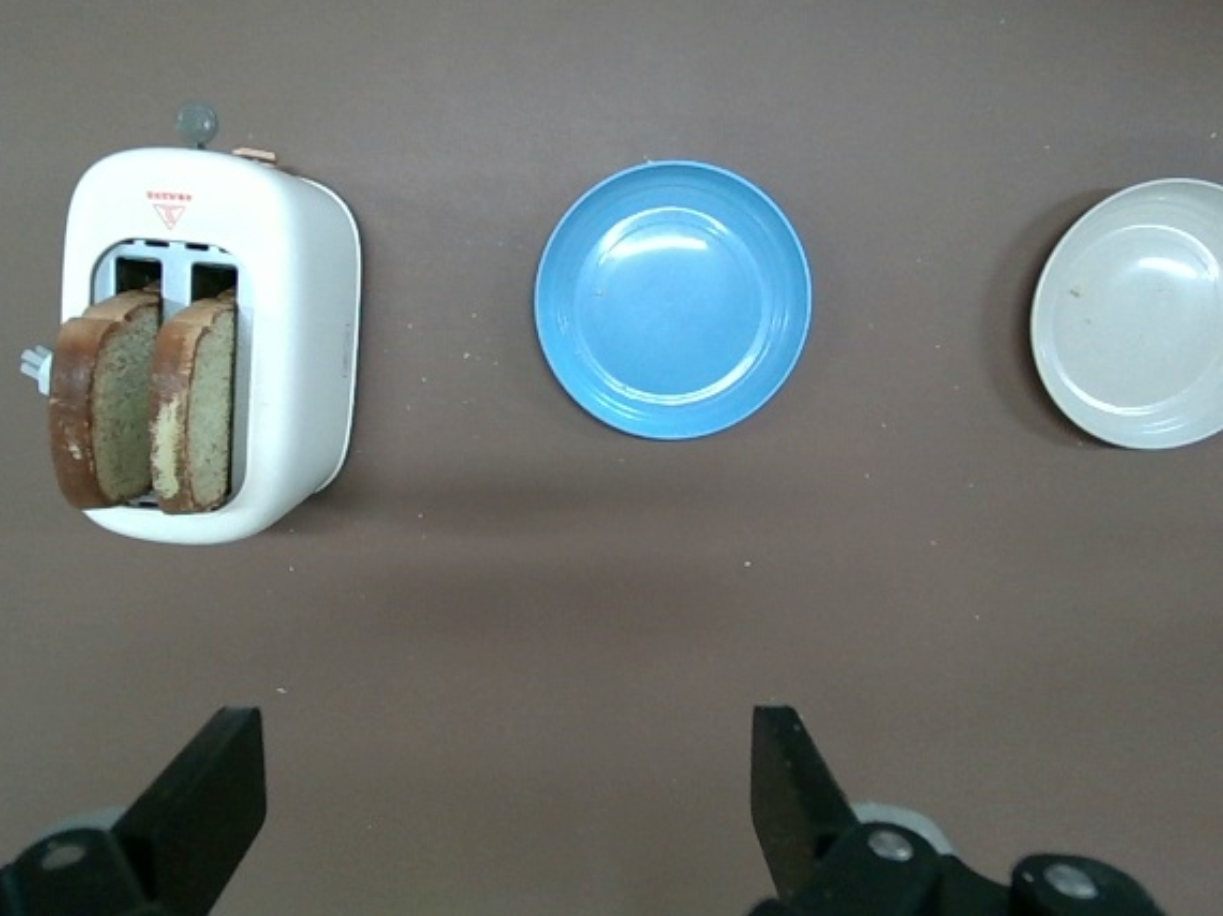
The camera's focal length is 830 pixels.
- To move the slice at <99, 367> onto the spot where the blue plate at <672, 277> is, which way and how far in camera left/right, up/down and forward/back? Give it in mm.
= right 302, up 77, forward 213
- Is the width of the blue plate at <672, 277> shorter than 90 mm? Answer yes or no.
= no
